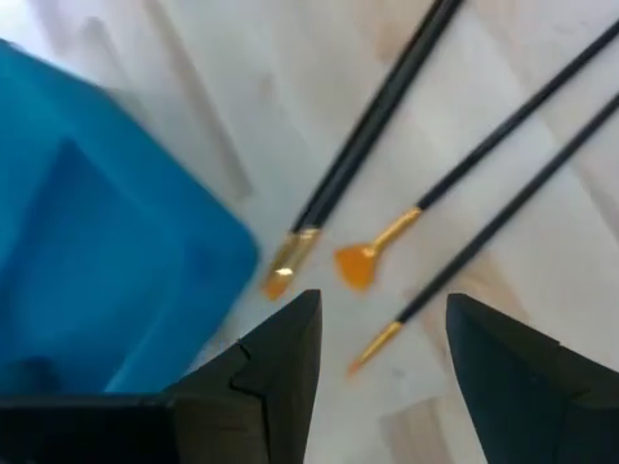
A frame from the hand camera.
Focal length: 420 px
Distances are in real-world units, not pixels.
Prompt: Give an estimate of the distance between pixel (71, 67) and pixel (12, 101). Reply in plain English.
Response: Approximately 43 mm.

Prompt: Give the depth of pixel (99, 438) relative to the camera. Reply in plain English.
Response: Pixel (99, 438) sits about 38 mm away.

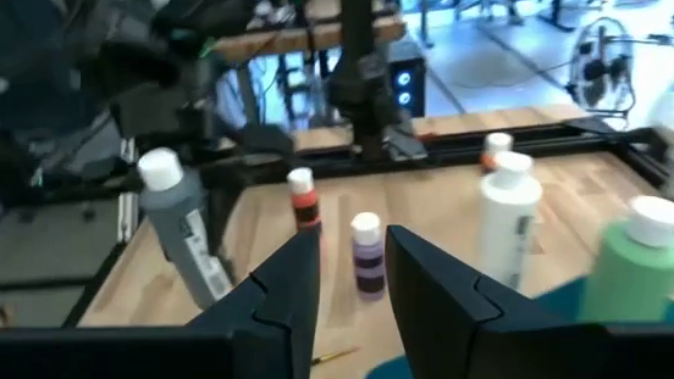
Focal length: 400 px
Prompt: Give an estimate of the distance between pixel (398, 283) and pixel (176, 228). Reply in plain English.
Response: Approximately 270 mm.

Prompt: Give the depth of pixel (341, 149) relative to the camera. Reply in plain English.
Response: Pixel (341, 149) sits about 675 mm away.

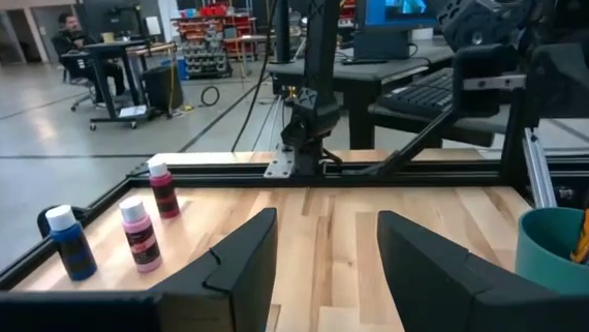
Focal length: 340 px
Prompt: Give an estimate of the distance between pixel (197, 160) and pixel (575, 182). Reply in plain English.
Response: Approximately 736 mm.

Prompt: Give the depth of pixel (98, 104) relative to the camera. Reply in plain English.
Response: Pixel (98, 104) sits about 4500 mm away.

